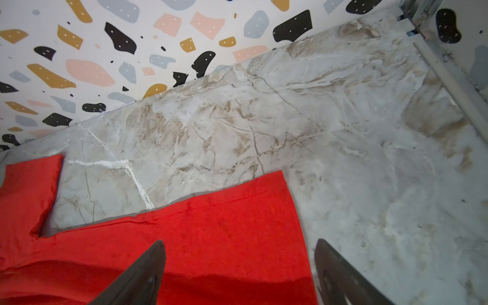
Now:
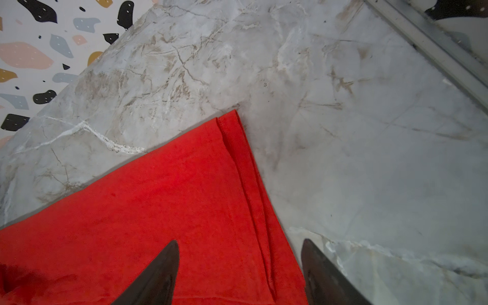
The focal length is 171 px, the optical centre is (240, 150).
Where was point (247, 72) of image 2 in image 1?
[340, 212]
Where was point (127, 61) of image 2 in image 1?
[193, 116]
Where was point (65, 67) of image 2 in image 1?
[124, 89]
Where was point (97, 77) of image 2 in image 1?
[154, 116]
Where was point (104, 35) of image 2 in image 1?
[174, 73]
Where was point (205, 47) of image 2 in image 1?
[289, 148]
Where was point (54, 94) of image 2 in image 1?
[104, 108]
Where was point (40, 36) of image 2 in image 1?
[112, 61]
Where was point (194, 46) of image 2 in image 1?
[276, 140]
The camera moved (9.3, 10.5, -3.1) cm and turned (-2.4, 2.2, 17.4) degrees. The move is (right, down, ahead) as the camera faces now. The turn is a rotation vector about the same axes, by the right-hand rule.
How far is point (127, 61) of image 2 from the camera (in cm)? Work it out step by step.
In image 1: (193, 116)
Lens distortion: small, but non-square pixels can throw off triangulation
Depth by eye ≈ 28.6 cm
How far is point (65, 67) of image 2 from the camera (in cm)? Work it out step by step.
In image 1: (124, 89)
Lens distortion: small
Corrected for the turn = (124, 89) rotated by (2.4, -2.2, -17.4) degrees = (98, 119)
Parallax in y = 119 - 67 = 52 px
Pixels from centre = 119 - 150 = -31 px
Depth = (focal length * move down - pixels from centre * move ahead) / parallax = (171 * 10.5 - (-31) * (-3.1)) / 52 = (1795.5 - 96.1) / 52 = 1699.4 / 52 = 32.7 cm
